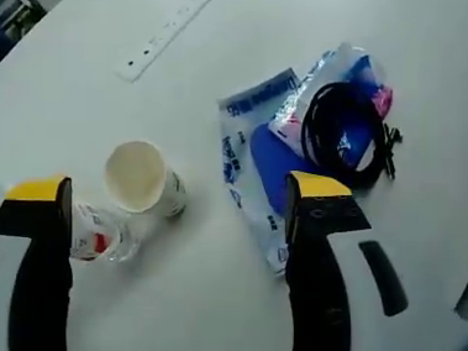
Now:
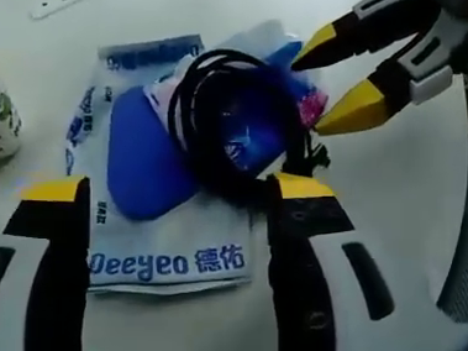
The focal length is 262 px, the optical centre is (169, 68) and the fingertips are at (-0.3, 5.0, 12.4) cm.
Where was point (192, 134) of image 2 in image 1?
[319, 151]
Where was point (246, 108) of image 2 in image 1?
[343, 120]
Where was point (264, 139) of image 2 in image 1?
[358, 138]
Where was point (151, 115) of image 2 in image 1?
[282, 145]
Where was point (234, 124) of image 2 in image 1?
[339, 135]
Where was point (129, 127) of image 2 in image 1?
[269, 159]
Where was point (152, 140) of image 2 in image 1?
[289, 163]
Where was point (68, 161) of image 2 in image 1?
[236, 198]
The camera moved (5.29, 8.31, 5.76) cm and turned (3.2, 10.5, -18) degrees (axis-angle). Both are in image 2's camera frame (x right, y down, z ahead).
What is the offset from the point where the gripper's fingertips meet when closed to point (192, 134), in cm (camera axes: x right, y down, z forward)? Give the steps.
In image 1: (319, 151)
Lens distortion: too large to triangulate
Estimated depth ≈ 14.4 cm
Right of the camera ≈ 1.3 cm
Down from the camera ≈ 3.8 cm
Offset = (right, down, depth) - fingertips = (1.3, 3.8, 14.4) - (-0.3, 5.0, 12.4) = (1.6, -1.2, 2.0) cm
Between the fingers? no
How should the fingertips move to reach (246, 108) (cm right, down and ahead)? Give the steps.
In image 1: (343, 120)
Lens distortion: too large to triangulate
Estimated depth ≈ 18.6 cm
Right of the camera ≈ 5.7 cm
Down from the camera ≈ 2.9 cm
Offset = (right, down, depth) - fingertips = (5.7, 2.9, 18.6) - (-0.3, 5.0, 12.4) = (6.0, -2.1, 6.2) cm
Between the fingers? no
